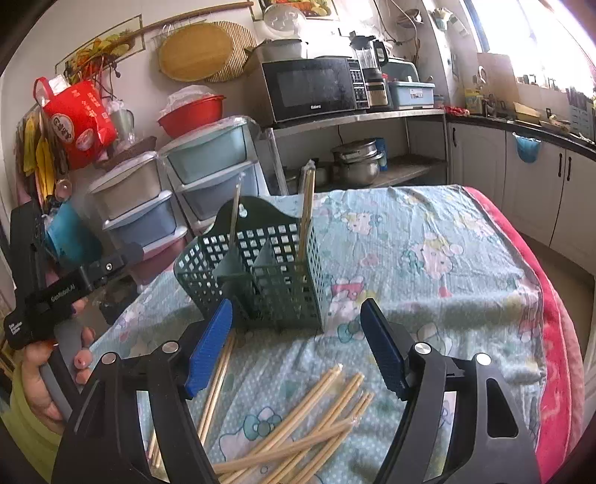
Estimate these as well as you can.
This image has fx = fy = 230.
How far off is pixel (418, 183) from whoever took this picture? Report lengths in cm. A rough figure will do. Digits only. 131
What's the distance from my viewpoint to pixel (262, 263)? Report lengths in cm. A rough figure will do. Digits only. 25
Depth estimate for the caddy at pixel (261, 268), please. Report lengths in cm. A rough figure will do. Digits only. 23
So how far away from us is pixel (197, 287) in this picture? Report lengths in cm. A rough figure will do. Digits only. 27
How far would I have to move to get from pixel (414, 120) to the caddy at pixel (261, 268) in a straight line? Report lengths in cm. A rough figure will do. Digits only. 166
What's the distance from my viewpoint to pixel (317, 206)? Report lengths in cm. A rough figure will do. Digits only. 60
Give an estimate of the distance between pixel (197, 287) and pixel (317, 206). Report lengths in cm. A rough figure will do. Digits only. 41
